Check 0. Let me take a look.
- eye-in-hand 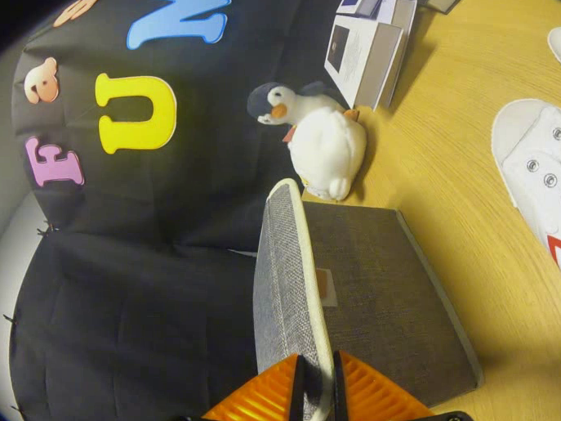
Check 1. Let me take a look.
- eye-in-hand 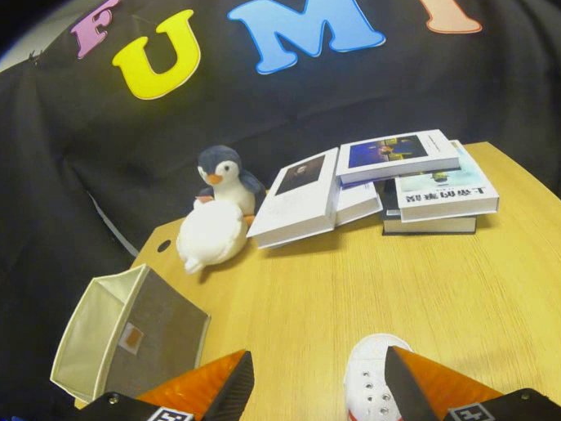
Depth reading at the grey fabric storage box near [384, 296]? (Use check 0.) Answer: 0.209 m
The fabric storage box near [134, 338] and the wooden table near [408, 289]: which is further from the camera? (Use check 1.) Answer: the wooden table
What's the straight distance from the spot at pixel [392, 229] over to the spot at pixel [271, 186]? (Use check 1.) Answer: 0.538 m
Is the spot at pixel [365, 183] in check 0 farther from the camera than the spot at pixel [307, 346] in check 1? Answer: yes
